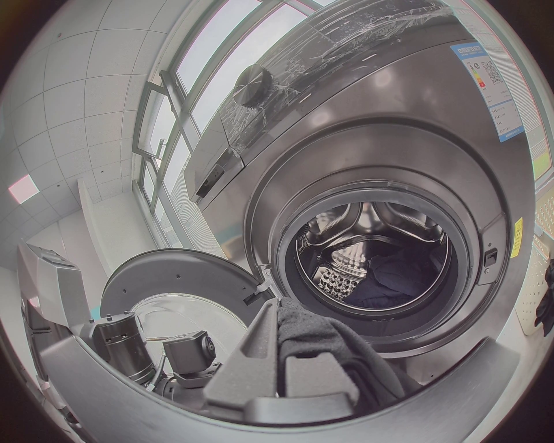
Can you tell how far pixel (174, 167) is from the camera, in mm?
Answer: That's 1796 mm.
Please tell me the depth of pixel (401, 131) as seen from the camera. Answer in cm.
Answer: I'd estimate 10.5 cm.
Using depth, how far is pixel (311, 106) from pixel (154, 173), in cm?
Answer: Best guess: 315.1 cm.
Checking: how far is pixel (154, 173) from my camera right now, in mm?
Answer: 2184 mm, roughly.
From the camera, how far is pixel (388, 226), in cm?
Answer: It's roughly 38.3 cm from the lens.
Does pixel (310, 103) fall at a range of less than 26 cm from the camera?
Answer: yes
